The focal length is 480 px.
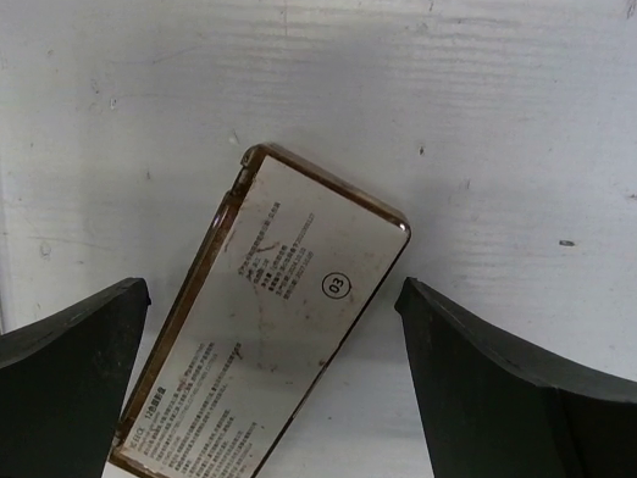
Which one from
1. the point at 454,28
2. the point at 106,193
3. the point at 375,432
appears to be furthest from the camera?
the point at 375,432

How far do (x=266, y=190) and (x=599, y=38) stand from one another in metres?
0.10

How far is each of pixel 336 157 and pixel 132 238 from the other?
0.07 metres

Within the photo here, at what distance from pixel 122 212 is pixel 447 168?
3.93 inches

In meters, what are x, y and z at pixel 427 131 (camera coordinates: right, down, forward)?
(0.030, -0.030, 0.135)

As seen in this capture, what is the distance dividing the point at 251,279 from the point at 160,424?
2.56 inches

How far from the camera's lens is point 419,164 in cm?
13.8

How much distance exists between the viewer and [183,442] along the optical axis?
0.16m

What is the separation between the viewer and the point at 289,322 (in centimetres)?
14.4

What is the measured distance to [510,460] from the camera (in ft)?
0.26

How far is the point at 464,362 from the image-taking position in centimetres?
10.0

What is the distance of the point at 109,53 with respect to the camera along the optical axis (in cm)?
13.3

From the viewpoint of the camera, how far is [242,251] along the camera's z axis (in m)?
0.14

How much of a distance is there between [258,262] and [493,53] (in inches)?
3.37

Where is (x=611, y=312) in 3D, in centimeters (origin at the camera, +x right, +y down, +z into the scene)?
(8.9, 2.3, 14.9)

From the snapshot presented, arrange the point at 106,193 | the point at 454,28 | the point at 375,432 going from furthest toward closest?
the point at 375,432, the point at 106,193, the point at 454,28

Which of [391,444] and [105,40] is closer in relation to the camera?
[105,40]

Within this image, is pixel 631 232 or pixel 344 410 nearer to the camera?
pixel 631 232

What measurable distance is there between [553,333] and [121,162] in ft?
0.47

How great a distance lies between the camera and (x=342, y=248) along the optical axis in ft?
0.45

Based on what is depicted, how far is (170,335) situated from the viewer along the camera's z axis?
0.489ft

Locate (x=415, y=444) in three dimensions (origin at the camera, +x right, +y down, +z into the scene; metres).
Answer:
(0.034, 0.072, 0.169)
